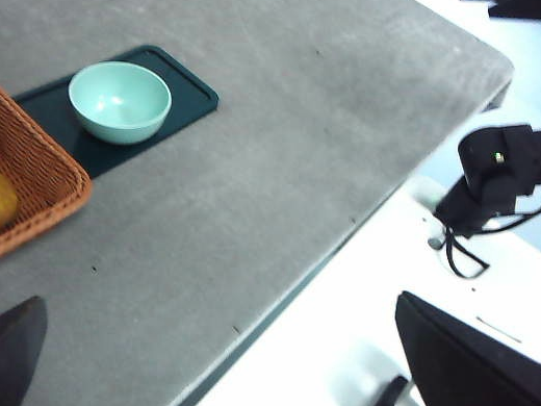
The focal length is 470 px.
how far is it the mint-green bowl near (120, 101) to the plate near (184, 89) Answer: 10.6 cm
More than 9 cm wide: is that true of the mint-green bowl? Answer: Yes
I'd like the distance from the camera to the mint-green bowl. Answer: 62.6 cm
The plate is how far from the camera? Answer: 68.9 cm
